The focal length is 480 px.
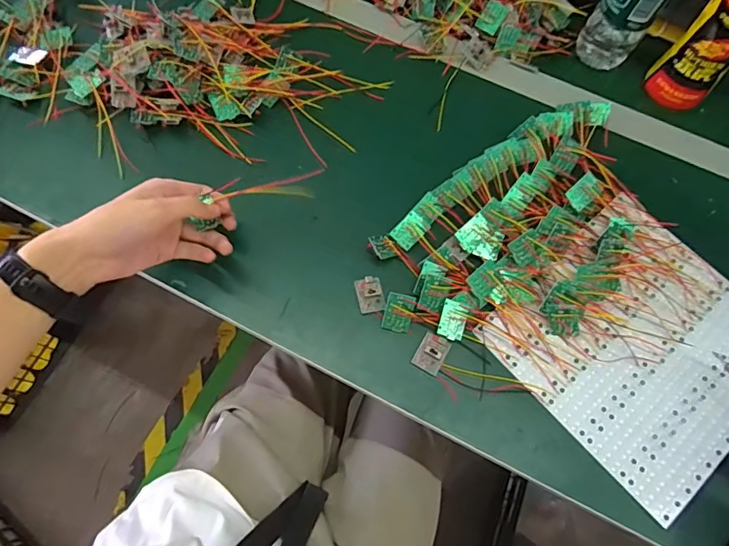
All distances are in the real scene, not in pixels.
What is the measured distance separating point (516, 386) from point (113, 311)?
1.06 metres

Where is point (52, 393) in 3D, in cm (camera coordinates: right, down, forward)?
(-74.9, 29.0, 111.2)

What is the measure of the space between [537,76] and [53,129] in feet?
1.85

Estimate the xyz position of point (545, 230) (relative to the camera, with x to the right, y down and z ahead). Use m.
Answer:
(0.184, -0.043, 0.496)

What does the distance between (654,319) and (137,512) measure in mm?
570

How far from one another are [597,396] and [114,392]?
1.07m

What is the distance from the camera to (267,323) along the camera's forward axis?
0.46 m

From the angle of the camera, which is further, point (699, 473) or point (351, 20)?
point (351, 20)

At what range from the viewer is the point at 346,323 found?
0.47 meters

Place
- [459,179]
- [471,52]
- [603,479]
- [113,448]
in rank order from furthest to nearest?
1. [113,448]
2. [471,52]
3. [459,179]
4. [603,479]

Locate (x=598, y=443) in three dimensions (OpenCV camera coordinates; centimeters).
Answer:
(21.2, 15.5, 44.4)

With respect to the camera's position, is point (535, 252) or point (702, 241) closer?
point (535, 252)

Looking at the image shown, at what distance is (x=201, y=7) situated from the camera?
57.3cm

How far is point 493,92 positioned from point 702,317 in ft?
1.07

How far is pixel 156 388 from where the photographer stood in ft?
3.74

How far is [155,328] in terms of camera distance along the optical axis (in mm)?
1181

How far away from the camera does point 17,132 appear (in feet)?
1.70

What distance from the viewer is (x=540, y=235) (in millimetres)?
495

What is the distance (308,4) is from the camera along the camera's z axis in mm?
603

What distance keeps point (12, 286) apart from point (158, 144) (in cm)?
22.4

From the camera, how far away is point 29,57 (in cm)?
53.4

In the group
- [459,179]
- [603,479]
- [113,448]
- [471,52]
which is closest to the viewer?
[603,479]
